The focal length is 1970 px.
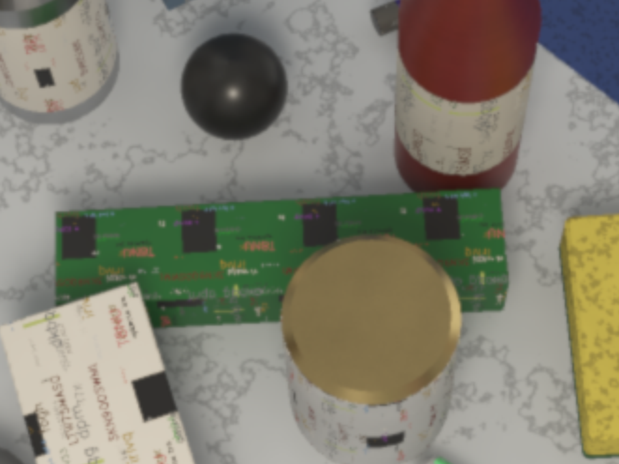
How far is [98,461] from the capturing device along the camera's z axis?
2.716 feet

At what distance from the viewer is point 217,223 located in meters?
0.90

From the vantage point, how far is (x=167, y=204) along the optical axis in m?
0.95

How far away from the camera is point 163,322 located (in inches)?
36.15

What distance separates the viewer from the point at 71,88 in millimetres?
938

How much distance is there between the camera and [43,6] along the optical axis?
860 mm

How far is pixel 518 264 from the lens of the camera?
933mm

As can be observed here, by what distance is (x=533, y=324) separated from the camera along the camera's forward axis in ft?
3.02

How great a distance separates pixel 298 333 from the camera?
0.81 meters
